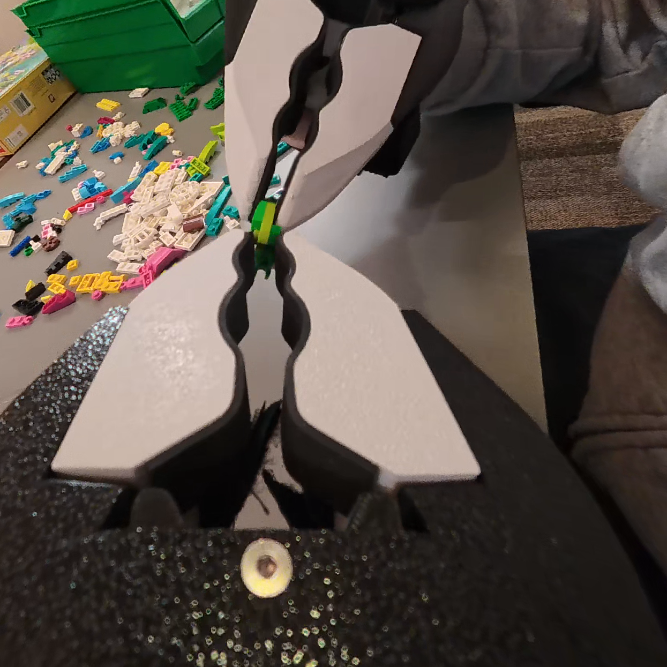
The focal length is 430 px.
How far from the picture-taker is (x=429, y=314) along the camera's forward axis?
0.23 m

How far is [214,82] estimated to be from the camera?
45.7cm

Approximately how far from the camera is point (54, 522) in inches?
2.21

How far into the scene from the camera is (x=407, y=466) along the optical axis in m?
0.07

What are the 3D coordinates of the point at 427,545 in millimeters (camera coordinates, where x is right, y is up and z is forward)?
(10, -25, 59)

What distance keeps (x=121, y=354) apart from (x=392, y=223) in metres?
0.22

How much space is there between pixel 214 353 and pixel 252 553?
0.123 ft

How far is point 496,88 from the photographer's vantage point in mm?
290

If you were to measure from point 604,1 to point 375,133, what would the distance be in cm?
24.8

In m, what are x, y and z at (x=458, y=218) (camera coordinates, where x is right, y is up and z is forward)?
(0.071, 0.069, 0.260)

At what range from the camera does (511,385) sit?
0.665 feet

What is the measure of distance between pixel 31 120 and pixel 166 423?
66.0 centimetres

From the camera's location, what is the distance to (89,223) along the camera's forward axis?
0.35 m

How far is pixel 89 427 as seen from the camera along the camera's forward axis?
0.07 meters

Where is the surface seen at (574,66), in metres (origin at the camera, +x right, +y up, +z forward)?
(0.159, 0.182, 0.297)

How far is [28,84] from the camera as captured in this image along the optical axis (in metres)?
0.49
